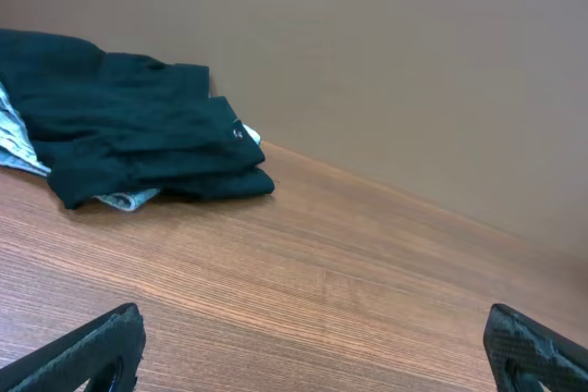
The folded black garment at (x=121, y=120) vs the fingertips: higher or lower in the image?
higher
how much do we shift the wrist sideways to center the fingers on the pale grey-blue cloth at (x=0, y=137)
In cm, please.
left: 28.4 cm
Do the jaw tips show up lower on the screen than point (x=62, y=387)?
nope
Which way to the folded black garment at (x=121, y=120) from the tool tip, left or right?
left
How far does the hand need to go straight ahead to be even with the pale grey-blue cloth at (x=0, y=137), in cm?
23.3 cm
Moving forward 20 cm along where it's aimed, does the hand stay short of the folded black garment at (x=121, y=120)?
yep
